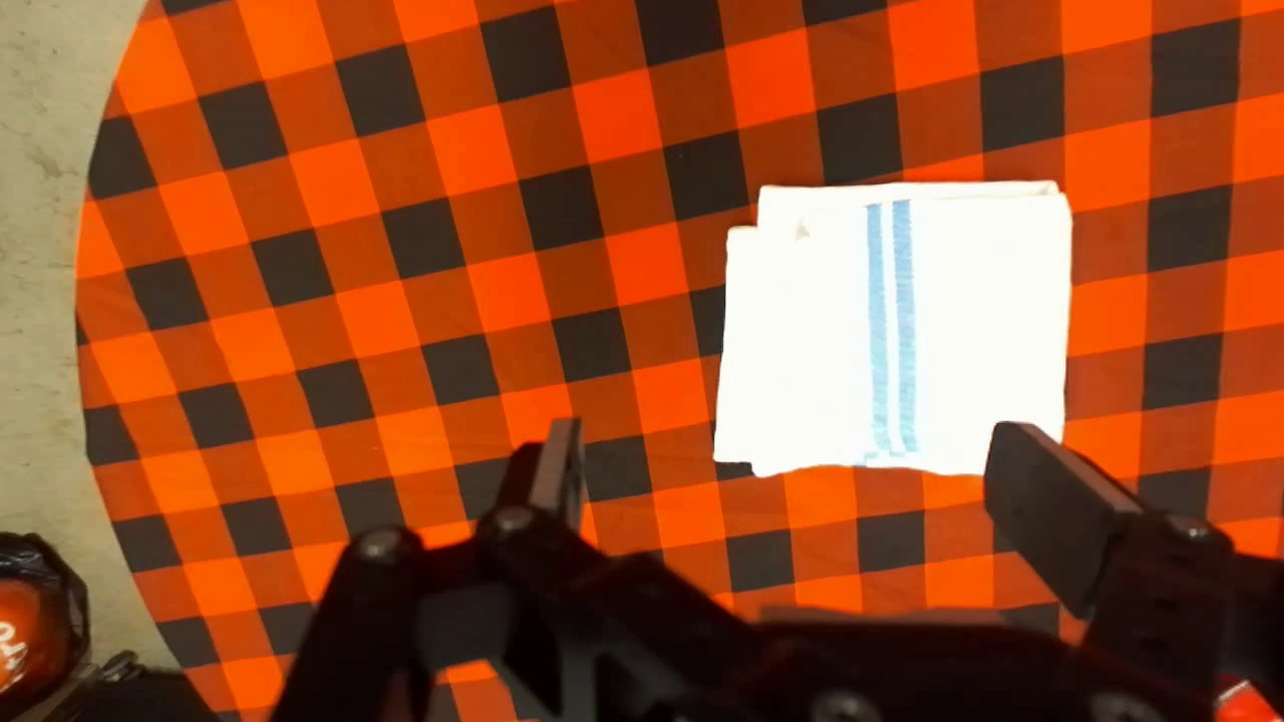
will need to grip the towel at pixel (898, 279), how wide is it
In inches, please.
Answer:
6.9 in
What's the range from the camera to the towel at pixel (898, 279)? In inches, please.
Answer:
15.1 in
